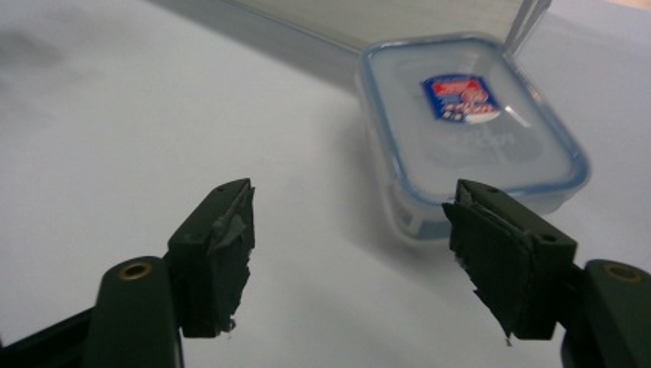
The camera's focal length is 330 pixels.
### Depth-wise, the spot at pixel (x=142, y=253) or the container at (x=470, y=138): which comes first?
container at (x=470, y=138)

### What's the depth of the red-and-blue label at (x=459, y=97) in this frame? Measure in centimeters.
17.9

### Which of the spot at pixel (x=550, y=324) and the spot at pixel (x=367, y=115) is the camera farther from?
spot at pixel (x=367, y=115)

